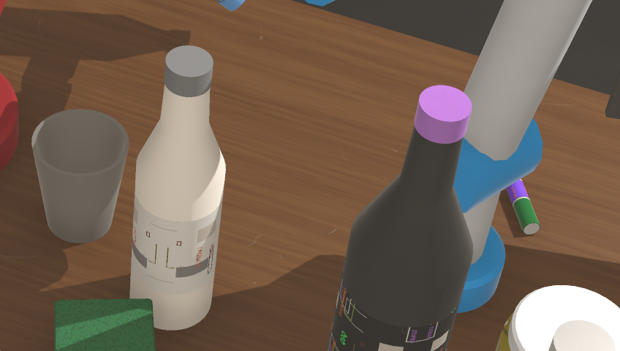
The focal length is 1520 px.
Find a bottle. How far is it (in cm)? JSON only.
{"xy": [410, 243], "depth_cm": 89.3}
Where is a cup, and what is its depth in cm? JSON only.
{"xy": [80, 151], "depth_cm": 114.9}
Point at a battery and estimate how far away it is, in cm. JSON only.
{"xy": [523, 208], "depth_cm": 120.7}
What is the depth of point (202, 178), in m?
0.999
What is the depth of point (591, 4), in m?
2.545
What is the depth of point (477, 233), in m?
1.103
